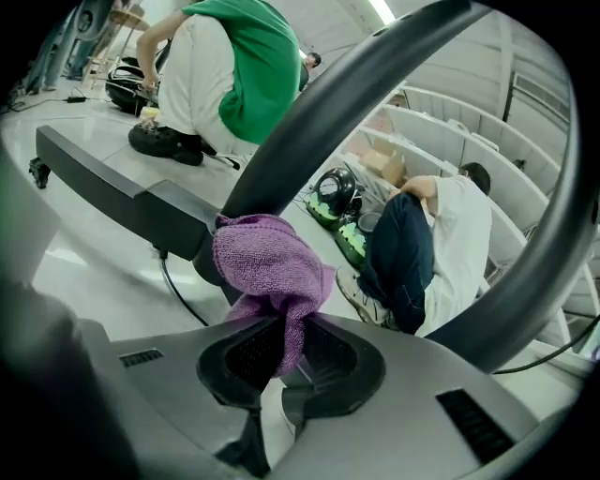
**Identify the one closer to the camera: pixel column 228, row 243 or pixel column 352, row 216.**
Pixel column 228, row 243.

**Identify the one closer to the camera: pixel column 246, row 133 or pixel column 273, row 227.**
Pixel column 273, row 227.

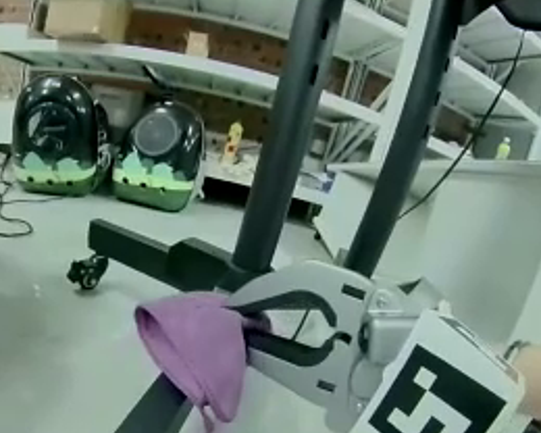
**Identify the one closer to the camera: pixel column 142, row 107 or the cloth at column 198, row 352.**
The cloth at column 198, row 352.

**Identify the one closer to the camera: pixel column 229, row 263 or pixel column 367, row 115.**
Pixel column 229, row 263.

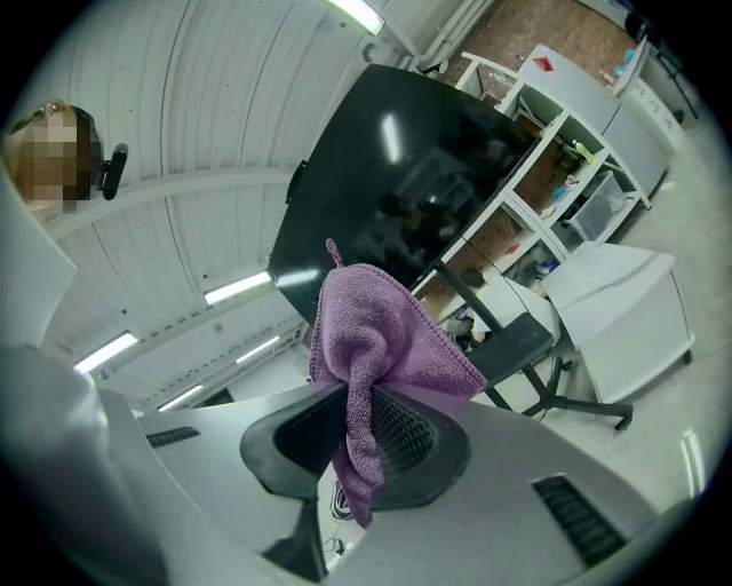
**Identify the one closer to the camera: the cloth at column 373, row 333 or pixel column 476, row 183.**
The cloth at column 373, row 333.

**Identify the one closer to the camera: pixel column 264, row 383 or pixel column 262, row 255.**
Pixel column 262, row 255.

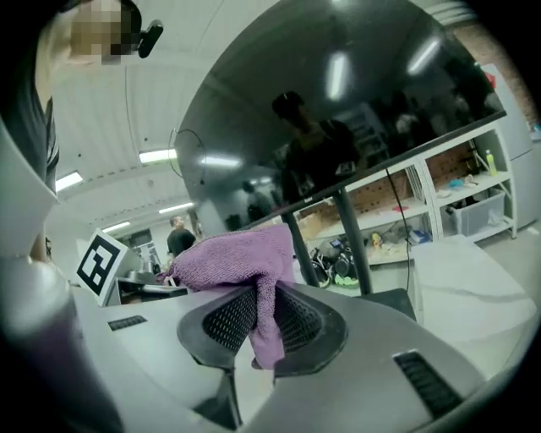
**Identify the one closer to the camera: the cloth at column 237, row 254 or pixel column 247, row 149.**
The cloth at column 237, row 254.

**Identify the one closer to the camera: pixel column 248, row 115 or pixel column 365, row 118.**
Pixel column 365, row 118.

